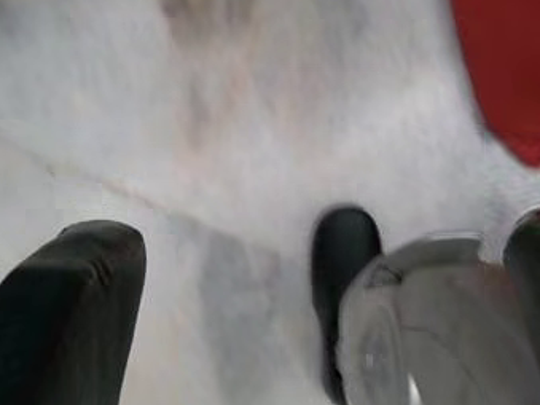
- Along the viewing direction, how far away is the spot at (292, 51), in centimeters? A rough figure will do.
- The camera is 62 cm from the spot at (292, 51).
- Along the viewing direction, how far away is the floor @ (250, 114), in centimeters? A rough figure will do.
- The camera is 62 cm from the floor @ (250, 114).
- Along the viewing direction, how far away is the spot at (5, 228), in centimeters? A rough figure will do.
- The camera is 63 cm from the spot at (5, 228).
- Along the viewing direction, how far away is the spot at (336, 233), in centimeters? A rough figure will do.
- The camera is 60 cm from the spot at (336, 233).
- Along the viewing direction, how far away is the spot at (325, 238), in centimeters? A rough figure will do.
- The camera is 61 cm from the spot at (325, 238).
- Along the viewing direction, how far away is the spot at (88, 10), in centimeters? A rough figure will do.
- The camera is 63 cm from the spot at (88, 10).
